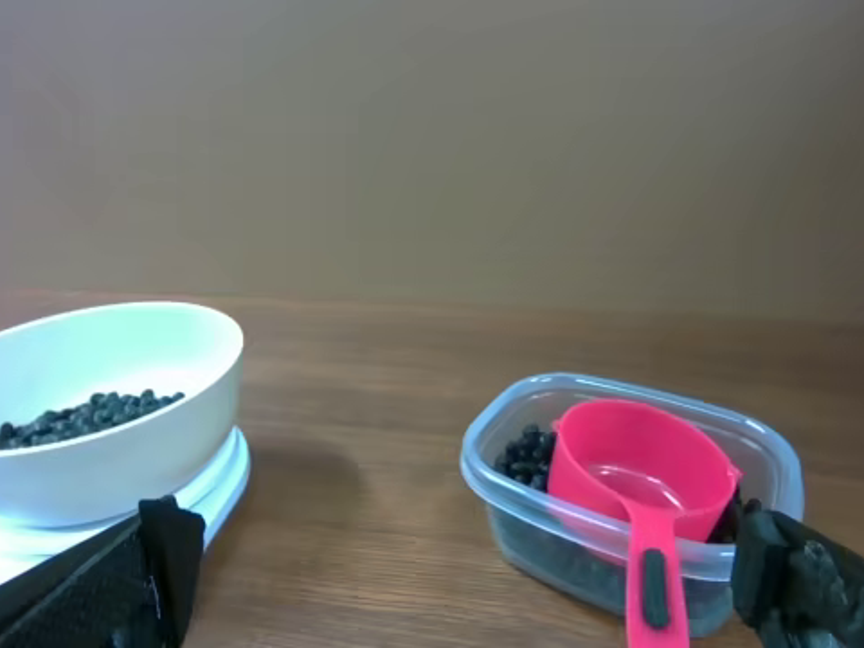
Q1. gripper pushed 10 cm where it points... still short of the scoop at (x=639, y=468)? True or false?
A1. True

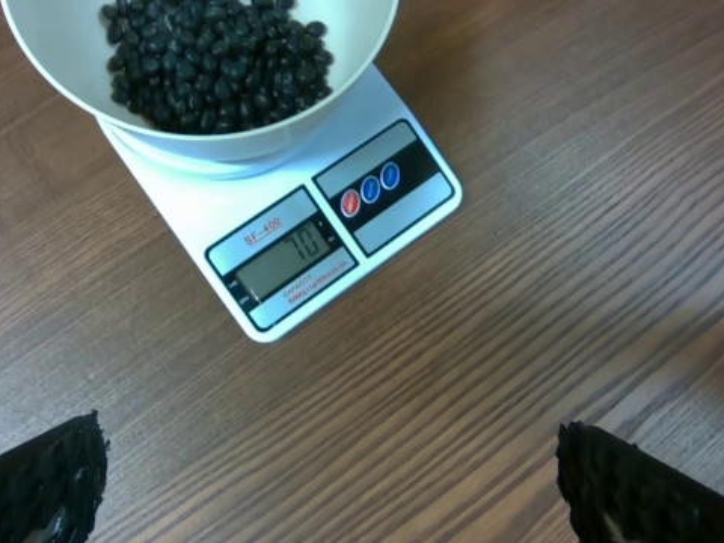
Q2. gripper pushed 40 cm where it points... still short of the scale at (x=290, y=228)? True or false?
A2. False

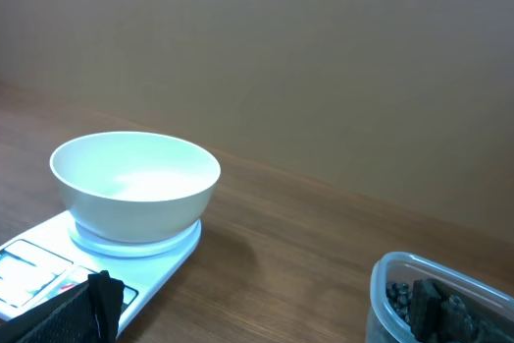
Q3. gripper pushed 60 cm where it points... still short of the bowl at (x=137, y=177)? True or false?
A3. False

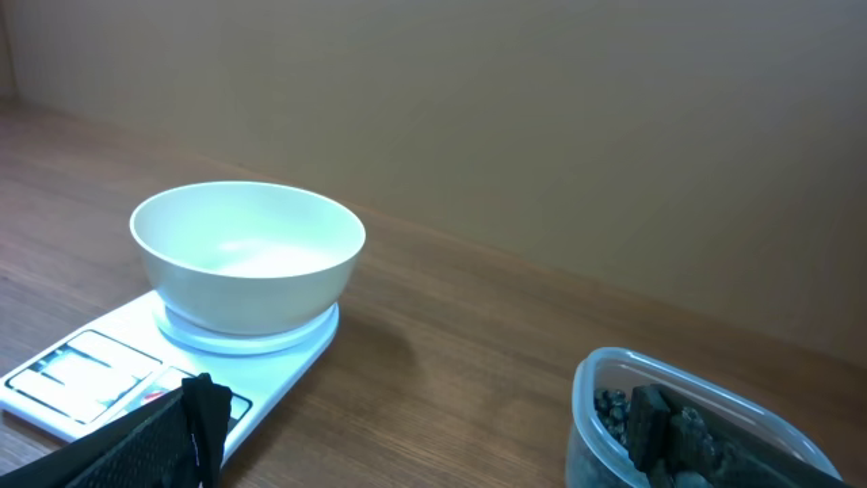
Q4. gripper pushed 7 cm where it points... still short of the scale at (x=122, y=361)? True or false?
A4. True

